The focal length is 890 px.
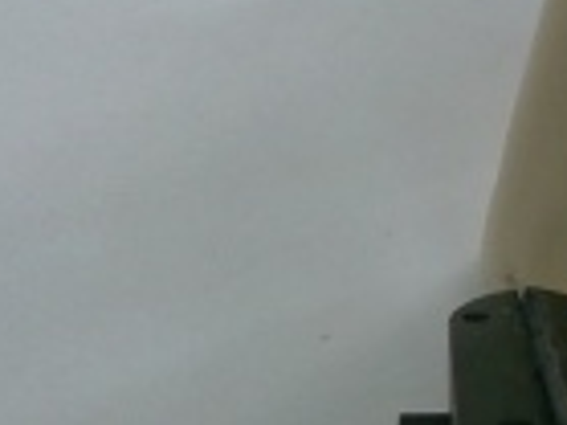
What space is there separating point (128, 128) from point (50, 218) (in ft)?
0.082

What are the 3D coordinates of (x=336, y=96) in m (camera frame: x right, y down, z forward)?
(0.012, -0.024, 0.192)

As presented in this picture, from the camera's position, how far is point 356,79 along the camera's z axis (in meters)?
0.194

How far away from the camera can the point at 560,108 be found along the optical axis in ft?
0.370

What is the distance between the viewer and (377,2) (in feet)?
0.685

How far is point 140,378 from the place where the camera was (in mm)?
155

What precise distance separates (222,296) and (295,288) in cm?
1.3

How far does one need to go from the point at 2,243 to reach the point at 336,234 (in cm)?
6.0

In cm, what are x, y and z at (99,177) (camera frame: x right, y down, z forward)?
(-3.4, -0.6, 18.0)

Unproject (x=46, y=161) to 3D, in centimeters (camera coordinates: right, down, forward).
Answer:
(-4.4, -0.9, 18.3)

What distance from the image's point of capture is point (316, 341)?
157mm

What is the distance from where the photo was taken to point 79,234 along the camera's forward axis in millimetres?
172

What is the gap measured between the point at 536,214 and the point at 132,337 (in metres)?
0.073

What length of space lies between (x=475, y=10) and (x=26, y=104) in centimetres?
9.9

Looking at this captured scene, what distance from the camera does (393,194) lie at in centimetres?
17.6

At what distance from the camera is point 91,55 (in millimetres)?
199

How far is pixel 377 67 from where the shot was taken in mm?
196

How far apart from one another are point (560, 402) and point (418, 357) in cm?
7.4
